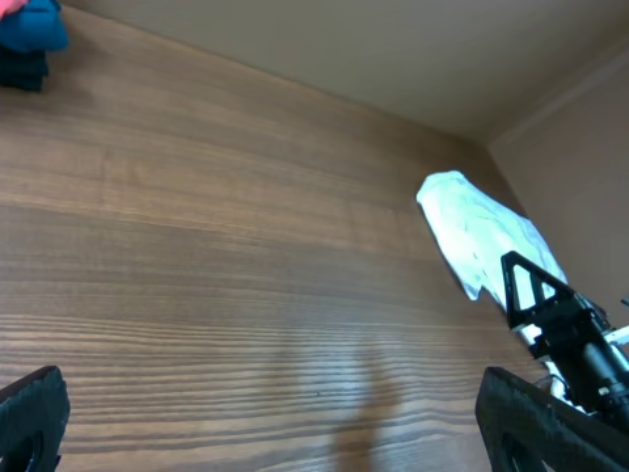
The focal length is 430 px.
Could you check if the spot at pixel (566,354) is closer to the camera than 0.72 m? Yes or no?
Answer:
Yes.
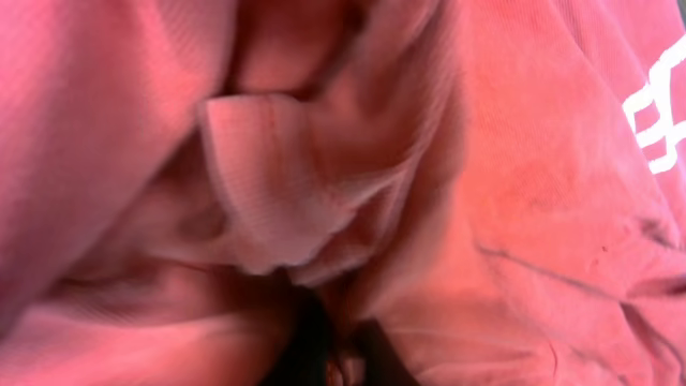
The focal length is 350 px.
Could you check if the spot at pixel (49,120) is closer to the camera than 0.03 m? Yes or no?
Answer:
No.
